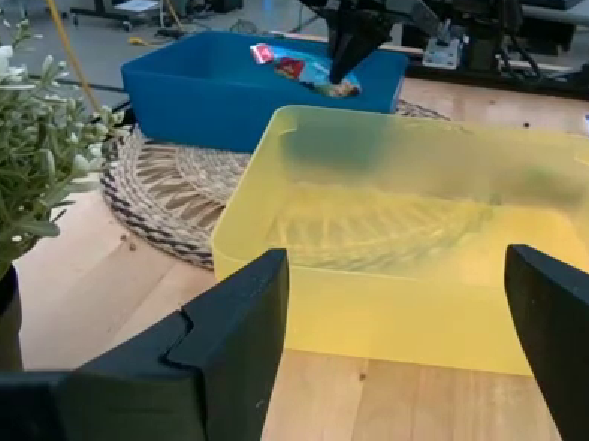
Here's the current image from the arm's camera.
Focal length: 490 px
1. Seen from the wrist camera, is moving the yellow tray at pixel x=396, y=199 toward the blue plastic tray at pixel x=207, y=96 a move to the right or to the left?
left
2. Image-space vertical direction of the blue plastic tray at pixel x=207, y=96 relative to the yellow tray at pixel x=396, y=199: up or down?
up
3. Does forward motion of 80 centimetres put the gripper's fingertips on the near side of the point level with the blue plastic tray at pixel x=207, y=96? Return a boolean.
False
